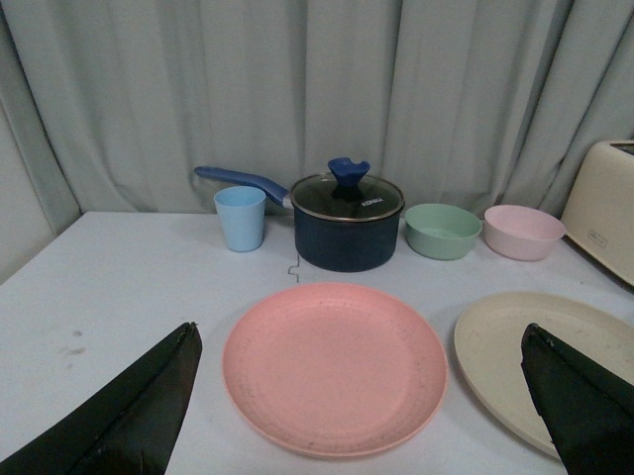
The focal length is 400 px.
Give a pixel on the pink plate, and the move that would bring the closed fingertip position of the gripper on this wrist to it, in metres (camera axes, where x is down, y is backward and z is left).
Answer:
(336, 365), offset (0.111, -0.326, -0.013)

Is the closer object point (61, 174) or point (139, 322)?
point (139, 322)

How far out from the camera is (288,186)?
2.199 ft

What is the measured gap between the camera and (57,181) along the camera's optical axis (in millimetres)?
649

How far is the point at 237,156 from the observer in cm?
63.6

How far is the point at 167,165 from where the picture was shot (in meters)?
0.646

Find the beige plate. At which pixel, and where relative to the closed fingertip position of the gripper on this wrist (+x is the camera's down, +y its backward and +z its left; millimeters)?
[497,350], offset (98, -336, -193)

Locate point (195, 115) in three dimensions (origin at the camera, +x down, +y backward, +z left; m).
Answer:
(-0.197, -0.607, 0.186)

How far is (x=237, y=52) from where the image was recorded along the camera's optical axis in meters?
0.546

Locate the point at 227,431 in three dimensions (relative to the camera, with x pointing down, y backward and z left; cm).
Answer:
(17.2, -35.9, 8.1)

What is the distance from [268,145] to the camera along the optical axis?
0.628 meters

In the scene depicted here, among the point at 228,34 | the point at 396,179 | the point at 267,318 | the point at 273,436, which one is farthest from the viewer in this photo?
the point at 396,179

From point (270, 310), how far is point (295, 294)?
0.128ft

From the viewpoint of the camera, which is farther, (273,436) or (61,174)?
(61,174)

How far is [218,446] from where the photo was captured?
34.7 centimetres

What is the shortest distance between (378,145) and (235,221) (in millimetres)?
254

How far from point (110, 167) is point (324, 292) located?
0.432 metres

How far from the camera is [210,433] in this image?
356 millimetres

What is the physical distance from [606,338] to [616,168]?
26.1 centimetres
